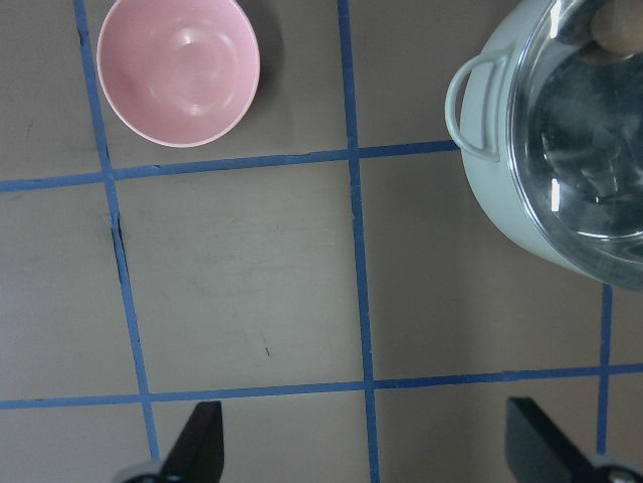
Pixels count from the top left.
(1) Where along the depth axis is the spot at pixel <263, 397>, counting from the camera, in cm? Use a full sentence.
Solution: Along the camera's viewing axis, the spot at pixel <263, 397> is 49.0 cm out.
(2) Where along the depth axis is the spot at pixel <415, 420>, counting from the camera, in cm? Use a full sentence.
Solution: Along the camera's viewing axis, the spot at pixel <415, 420> is 48.8 cm out.
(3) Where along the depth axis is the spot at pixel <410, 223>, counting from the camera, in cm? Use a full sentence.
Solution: Along the camera's viewing axis, the spot at pixel <410, 223> is 44.8 cm out.
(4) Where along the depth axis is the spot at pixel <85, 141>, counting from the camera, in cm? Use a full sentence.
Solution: Along the camera's viewing axis, the spot at pixel <85, 141> is 44.7 cm out.
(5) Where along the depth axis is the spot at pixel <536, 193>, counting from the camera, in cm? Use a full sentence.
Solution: Along the camera's viewing axis, the spot at pixel <536, 193> is 31.3 cm out.
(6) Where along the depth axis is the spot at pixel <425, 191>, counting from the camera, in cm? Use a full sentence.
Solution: Along the camera's viewing axis, the spot at pixel <425, 191> is 44.2 cm out.
